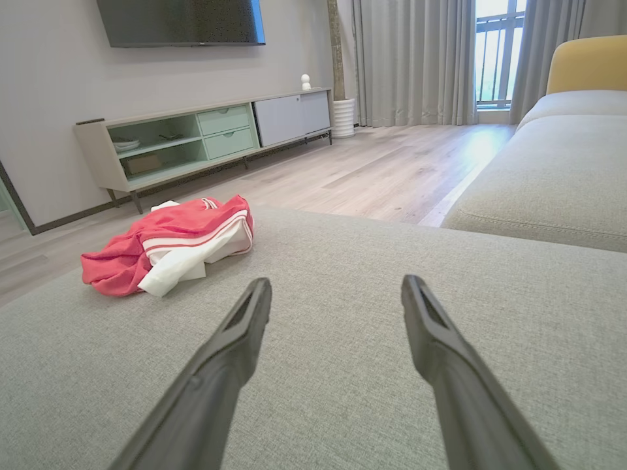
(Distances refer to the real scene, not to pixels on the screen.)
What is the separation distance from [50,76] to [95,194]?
0.66 m

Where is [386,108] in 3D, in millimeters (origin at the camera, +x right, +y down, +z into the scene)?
(859, -1489, 3854)

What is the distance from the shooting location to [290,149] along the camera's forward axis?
3199mm

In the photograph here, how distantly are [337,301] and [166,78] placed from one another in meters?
2.50

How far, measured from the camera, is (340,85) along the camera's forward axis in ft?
11.17

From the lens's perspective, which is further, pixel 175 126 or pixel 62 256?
pixel 175 126

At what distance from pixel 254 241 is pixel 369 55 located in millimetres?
3961

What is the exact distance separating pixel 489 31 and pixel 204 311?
3.91 m

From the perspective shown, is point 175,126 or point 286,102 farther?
point 286,102

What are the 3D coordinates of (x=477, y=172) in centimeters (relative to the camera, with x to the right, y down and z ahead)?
(97.6, -37.6, 189.4)

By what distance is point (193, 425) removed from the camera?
6.1 cm

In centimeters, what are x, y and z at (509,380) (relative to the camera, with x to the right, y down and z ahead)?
(12.5, 9.3, 19.0)

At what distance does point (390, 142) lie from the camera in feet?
9.72

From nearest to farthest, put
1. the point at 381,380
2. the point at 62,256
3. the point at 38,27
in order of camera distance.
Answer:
the point at 381,380 < the point at 62,256 < the point at 38,27

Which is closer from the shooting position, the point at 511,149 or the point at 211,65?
the point at 511,149

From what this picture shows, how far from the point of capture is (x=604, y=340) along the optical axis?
0.20 metres

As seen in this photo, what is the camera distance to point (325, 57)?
136.33 inches

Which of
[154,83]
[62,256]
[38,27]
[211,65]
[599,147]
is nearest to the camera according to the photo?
[599,147]

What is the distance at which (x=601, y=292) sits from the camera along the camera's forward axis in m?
0.25

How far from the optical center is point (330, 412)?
0.20 m

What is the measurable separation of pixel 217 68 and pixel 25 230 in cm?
168.7

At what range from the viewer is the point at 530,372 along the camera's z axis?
19.2 cm

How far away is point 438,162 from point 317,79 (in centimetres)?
186.0
